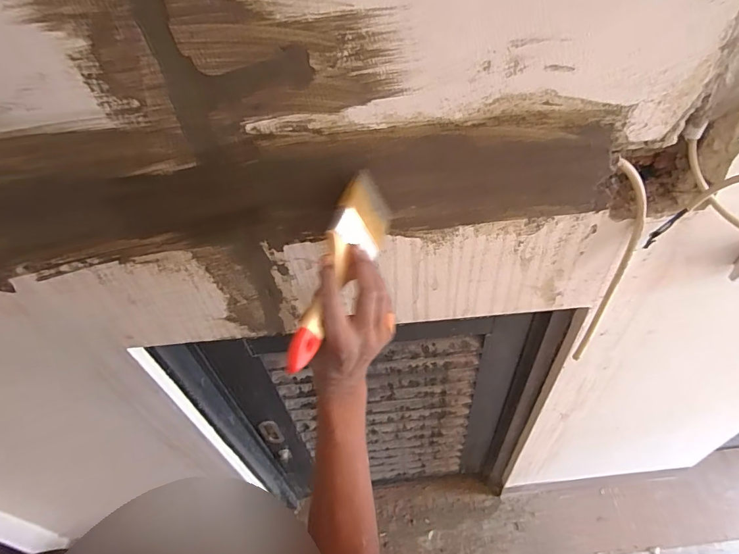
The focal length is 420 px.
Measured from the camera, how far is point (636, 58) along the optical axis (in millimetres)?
358

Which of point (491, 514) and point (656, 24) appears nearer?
point (656, 24)

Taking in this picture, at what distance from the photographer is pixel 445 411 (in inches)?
39.88

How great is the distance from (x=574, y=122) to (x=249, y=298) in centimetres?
44.7

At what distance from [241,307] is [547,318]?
49.8 cm

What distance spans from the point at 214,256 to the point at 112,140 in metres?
0.160

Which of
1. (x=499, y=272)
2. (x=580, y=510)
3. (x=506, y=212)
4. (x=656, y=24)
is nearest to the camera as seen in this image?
(x=656, y=24)

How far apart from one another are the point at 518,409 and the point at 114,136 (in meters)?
0.903

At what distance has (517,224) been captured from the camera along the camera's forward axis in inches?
19.67

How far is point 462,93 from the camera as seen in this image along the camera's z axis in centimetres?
38.3

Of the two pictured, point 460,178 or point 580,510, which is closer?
point 460,178

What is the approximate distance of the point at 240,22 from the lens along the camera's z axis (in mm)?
344

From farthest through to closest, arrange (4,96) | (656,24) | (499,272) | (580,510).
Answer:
1. (580,510)
2. (499,272)
3. (4,96)
4. (656,24)

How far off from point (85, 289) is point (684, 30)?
27.63 inches

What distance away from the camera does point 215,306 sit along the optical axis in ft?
1.947

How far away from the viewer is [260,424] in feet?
3.315

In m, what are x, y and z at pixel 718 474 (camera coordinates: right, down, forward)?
(1.159, 0.656, 1.275)

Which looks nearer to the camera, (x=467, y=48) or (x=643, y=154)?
(x=467, y=48)

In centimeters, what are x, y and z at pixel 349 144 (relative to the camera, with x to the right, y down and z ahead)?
(-1.8, -13.2, 42.0)

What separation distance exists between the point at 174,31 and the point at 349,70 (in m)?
0.138

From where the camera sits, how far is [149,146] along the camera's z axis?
0.421 meters

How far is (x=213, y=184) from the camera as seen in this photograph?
45.4 cm

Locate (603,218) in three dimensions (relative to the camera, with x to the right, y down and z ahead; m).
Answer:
(0.294, -0.073, 0.496)
